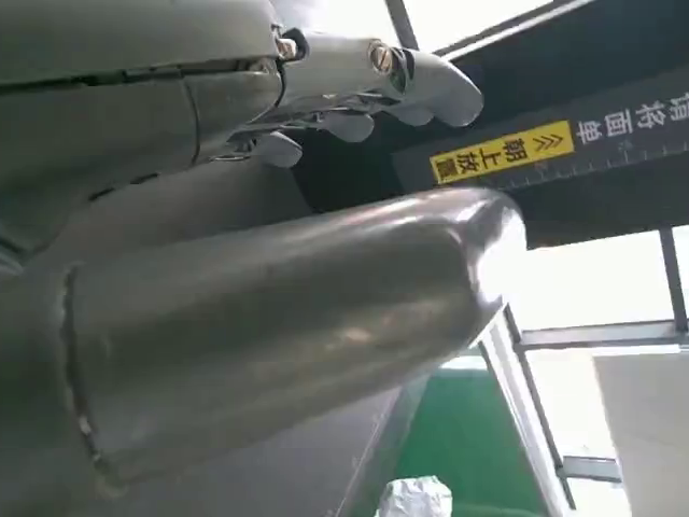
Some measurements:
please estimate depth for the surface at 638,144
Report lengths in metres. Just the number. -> 0.227
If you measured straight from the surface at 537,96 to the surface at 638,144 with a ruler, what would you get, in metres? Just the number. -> 0.055
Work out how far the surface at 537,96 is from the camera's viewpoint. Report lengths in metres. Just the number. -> 0.237
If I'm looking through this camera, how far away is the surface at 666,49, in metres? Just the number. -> 0.205
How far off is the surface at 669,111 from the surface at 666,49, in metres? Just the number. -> 0.028
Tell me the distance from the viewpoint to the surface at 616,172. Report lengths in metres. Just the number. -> 0.237
